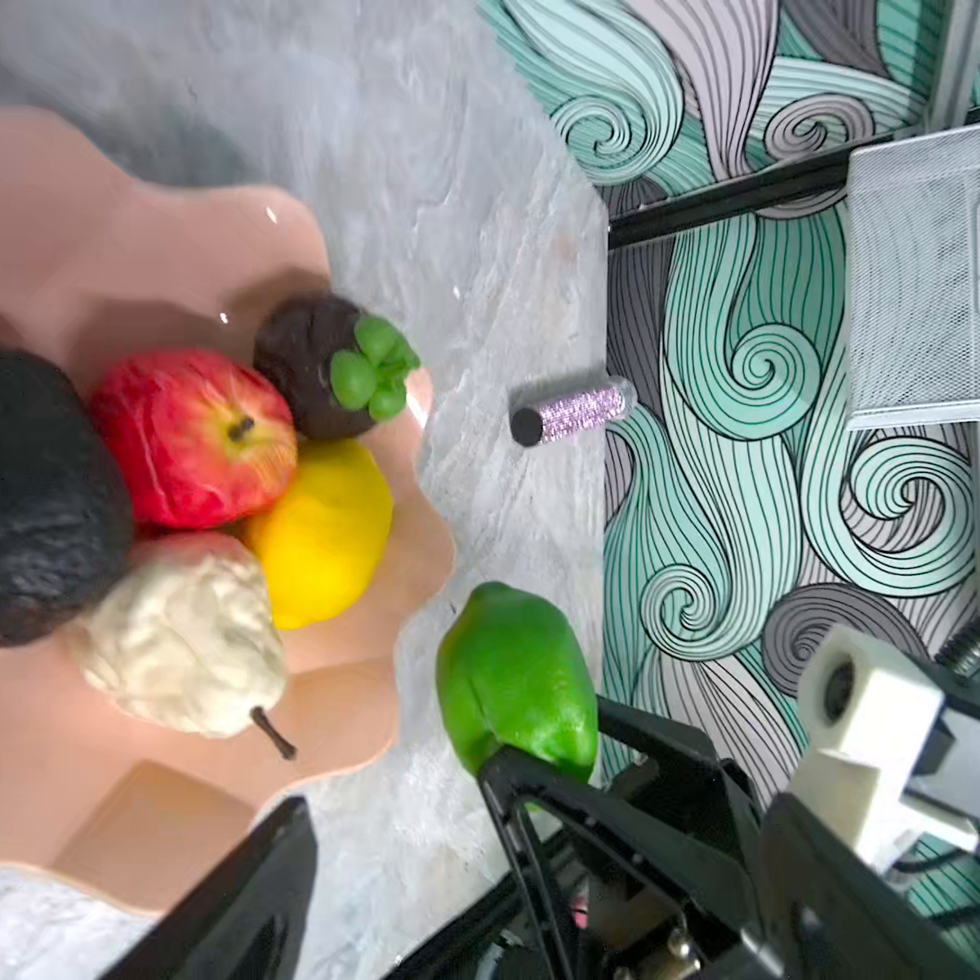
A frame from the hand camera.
### Because of the red apple, which side of the frame is the safe lane, right or left?
right

### If this photo were printed and then turned round through a half circle, which side would the red apple be on, right or left?
right

### Filling the blank in 'the beige bumpy fruit at (180, 635) is to the ___ of the dark avocado', which word makes it true, right or left?
right

### Using column numbers that increase to the right, is the column of the dark avocado the bigger number compared with the beige bumpy fruit at (180, 635)?
no

